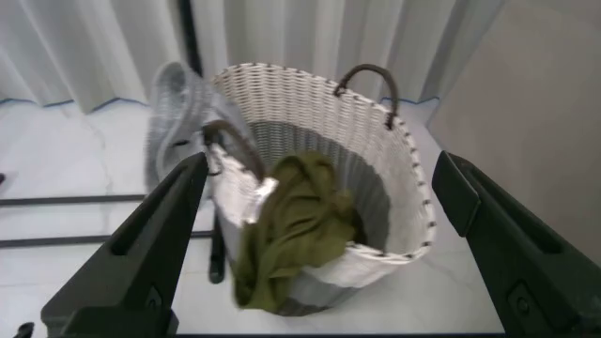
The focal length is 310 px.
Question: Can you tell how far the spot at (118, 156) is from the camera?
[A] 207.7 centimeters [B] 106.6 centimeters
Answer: [B]

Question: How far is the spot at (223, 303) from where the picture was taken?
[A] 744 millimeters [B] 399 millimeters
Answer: [A]

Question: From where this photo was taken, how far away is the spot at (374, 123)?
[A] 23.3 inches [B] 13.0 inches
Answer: [A]

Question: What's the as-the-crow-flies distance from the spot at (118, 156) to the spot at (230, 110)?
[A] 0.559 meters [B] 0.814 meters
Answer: [B]

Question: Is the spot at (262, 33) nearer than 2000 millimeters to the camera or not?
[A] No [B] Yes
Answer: [B]

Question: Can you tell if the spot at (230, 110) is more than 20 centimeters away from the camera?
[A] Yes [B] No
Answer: [A]

